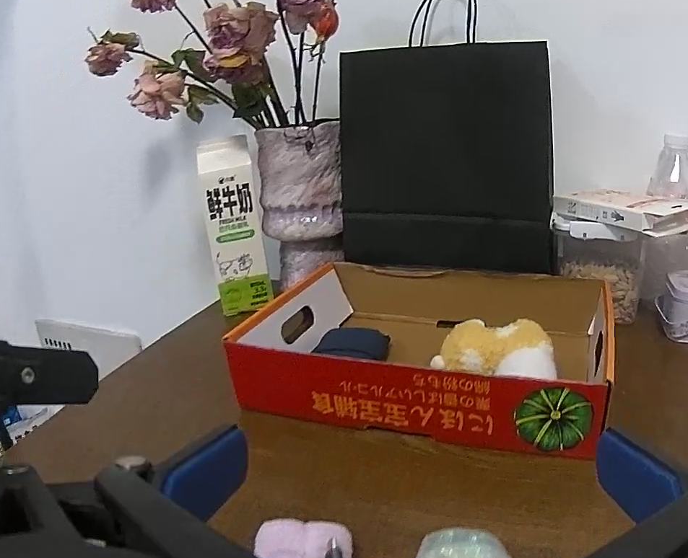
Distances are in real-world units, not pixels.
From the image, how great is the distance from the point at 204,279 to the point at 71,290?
43.1cm

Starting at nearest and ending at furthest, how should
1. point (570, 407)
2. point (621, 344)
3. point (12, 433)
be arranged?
point (570, 407)
point (621, 344)
point (12, 433)

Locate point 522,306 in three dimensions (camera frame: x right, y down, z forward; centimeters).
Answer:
(19.6, 2.9, 56.8)

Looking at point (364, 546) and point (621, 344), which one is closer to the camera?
point (364, 546)

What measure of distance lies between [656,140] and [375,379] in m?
0.471

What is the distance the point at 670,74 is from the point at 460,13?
0.279 meters

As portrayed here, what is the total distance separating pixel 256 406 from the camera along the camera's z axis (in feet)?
1.571

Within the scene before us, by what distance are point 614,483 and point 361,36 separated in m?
0.697

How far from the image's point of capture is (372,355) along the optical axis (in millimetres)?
511

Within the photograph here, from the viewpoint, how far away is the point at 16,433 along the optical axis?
4.235 ft

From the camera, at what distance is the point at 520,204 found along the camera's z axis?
558 millimetres

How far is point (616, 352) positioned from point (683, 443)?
0.532 ft

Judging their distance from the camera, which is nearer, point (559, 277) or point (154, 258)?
point (559, 277)

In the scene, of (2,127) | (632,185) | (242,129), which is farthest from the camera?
(2,127)

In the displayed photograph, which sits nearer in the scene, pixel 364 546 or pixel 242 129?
pixel 364 546

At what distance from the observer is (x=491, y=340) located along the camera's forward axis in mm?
458

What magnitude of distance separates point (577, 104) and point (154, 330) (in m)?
0.876

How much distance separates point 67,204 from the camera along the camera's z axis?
1.050 m

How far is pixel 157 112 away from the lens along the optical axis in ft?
1.946

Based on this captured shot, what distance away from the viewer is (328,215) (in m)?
0.673

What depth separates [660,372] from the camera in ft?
1.504

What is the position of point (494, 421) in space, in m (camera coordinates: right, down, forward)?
(0.111, 0.106, 0.377)

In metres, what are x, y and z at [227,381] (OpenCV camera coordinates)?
(-0.124, 0.105, 0.545)
